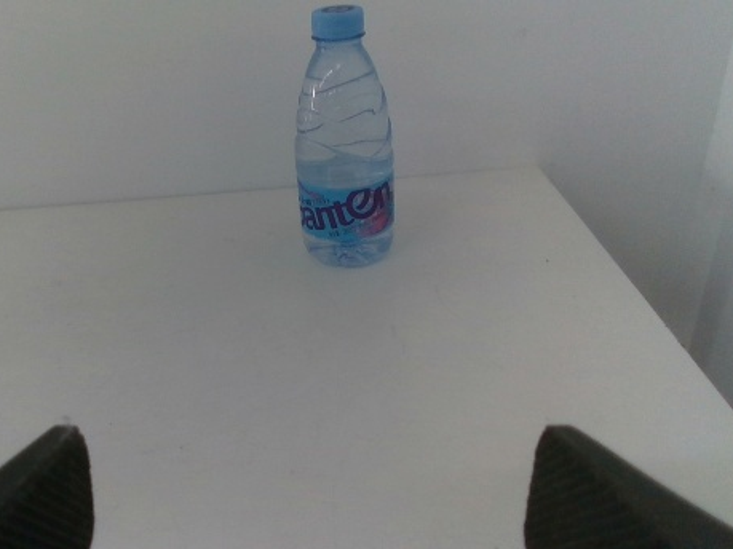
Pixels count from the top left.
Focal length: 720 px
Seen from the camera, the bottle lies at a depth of 44.6 cm.
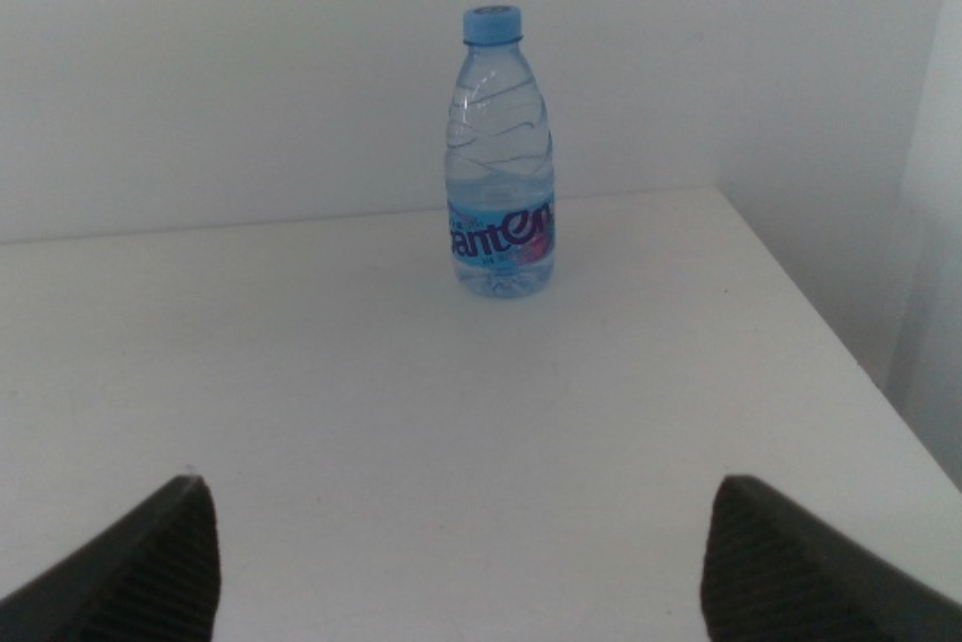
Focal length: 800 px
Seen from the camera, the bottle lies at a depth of 44.8 cm.
